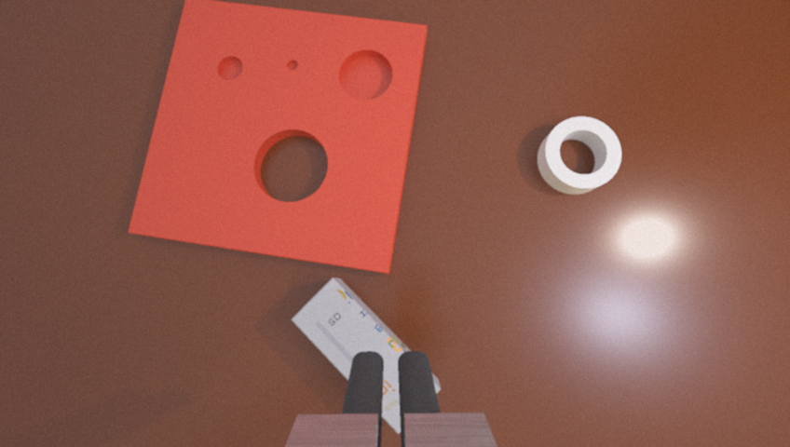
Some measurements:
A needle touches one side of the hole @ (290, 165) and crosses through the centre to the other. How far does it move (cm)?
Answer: 5
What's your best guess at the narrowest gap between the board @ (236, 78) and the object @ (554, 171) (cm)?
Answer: 9
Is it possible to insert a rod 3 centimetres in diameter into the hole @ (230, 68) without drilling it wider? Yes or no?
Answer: No
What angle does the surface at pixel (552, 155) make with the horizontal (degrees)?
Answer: 0
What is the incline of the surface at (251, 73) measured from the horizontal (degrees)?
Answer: 0
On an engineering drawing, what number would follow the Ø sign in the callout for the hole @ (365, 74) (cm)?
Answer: 4
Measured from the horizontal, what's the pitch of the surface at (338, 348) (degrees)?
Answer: 0
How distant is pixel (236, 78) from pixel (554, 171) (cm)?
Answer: 24
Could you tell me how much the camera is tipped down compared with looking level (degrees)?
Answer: 81
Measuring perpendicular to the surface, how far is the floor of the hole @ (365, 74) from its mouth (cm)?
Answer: 1
